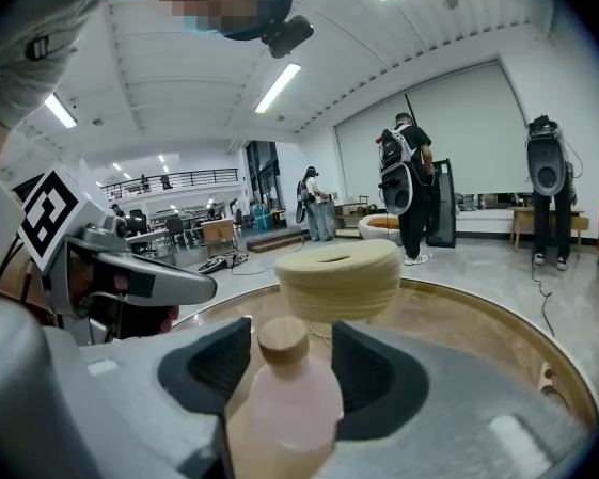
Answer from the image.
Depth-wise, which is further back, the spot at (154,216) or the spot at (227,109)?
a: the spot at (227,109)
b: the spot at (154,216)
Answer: b
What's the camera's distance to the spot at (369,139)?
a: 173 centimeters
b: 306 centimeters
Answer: b
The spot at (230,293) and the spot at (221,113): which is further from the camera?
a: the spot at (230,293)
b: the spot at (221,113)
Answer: b
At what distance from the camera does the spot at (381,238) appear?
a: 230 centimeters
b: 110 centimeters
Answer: a
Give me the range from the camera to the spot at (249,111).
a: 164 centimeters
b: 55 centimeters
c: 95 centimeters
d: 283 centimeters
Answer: d
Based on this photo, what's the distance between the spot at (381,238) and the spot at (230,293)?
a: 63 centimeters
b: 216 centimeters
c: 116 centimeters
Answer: b
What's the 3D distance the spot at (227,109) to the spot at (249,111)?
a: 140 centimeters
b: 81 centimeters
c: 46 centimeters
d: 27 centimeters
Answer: c
